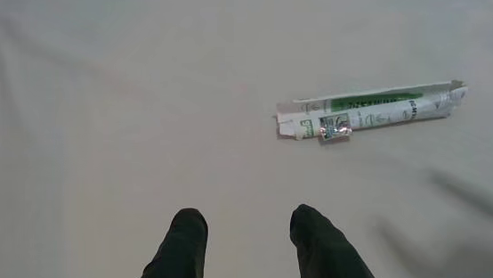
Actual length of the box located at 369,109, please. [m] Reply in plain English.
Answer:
Judging from the image, the box located at 369,109 is about 0.136m long.
